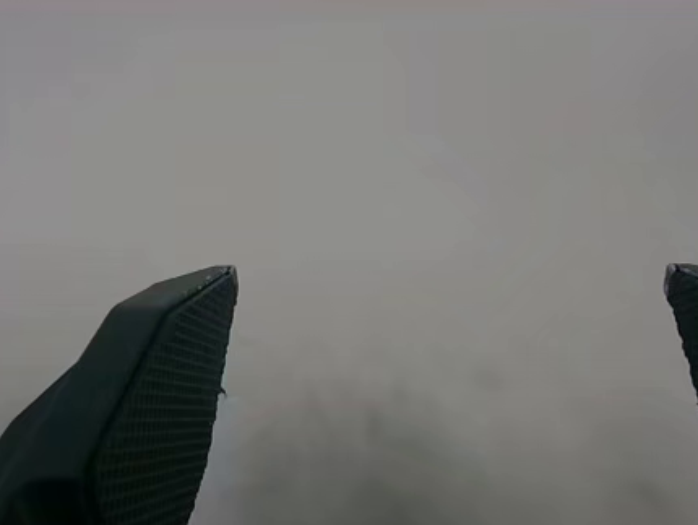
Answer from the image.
1. Estimate the distance from the camera to the surface at 208,395. Answer in a sentence.
Measured from the camera, the surface at 208,395 is 3.7 in away.
2. The surface at 405,369 and the surface at 200,462: distance? Reply in plain English.
Straight-line distance, the surface at 405,369 to the surface at 200,462: 3.0 in.
3. I want to know how far the surface at 200,382 is from the camera. Use a full sentence.
The distance from the camera to the surface at 200,382 comes out to 3.5 in.
4. Seen from the camera, which is farther off, the surface at 388,491 or the surface at 405,369? Answer in a sentence.
Seen from the camera, of the surface at 388,491 and the surface at 405,369 the further one is the surface at 405,369.
5. In this photo, does the surface at 168,438 lie less than 2 in from the point the shot was taken from? (yes/no)
No.
6. How far does the camera sit from the surface at 200,462? Answer in a sentence.
The photo places the surface at 200,462 at a depth of 3.6 in.
